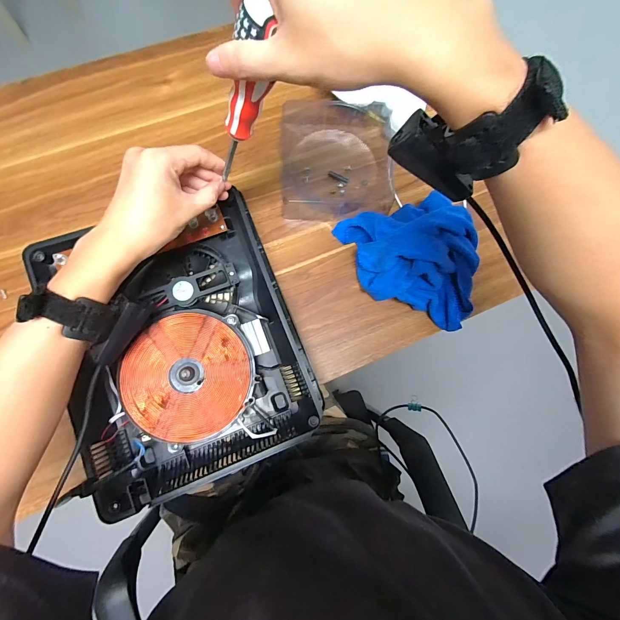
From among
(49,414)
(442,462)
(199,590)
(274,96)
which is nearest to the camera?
(49,414)

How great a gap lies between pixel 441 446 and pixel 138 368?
532 millimetres

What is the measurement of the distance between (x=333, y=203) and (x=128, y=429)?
42.8 cm

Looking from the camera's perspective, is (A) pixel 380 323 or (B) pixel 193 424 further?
(A) pixel 380 323

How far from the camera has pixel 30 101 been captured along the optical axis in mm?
461

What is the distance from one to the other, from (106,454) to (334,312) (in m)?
0.337

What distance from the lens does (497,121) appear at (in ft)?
0.554

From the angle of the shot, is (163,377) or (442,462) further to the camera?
(442,462)

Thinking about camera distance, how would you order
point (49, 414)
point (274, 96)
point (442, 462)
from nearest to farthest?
1. point (49, 414)
2. point (274, 96)
3. point (442, 462)

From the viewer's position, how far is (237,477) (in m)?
0.478

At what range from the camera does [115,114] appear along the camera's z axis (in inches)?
19.29

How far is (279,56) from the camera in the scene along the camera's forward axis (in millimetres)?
185

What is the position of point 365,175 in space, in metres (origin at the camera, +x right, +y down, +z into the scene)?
(0.089, -0.218, 0.508)

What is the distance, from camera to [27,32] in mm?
1281

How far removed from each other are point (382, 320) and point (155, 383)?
315 mm

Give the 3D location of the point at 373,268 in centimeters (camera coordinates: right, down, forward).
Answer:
(8.8, -5.8, 43.1)

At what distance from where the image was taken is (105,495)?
36.2 centimetres

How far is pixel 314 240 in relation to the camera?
47.9 cm

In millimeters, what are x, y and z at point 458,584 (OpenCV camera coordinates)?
(101, 187, 214)

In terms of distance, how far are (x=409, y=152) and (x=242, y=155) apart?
12.82 inches

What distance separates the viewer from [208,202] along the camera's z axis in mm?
327

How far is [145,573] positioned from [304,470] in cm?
32.8

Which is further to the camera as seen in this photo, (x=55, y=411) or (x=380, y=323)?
(x=380, y=323)
